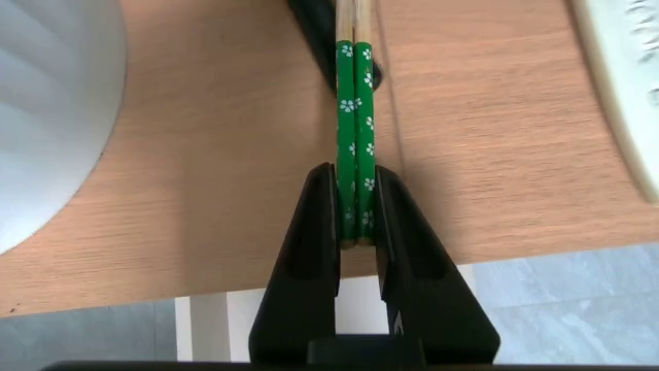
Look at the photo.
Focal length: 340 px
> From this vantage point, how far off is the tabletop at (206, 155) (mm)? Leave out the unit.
136
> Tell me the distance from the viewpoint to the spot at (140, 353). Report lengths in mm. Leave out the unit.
838
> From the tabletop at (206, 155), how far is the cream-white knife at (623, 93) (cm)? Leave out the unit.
17.0
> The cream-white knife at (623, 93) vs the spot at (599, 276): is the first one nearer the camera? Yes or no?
yes
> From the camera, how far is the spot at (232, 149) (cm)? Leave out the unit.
13.7
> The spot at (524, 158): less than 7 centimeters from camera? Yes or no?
no
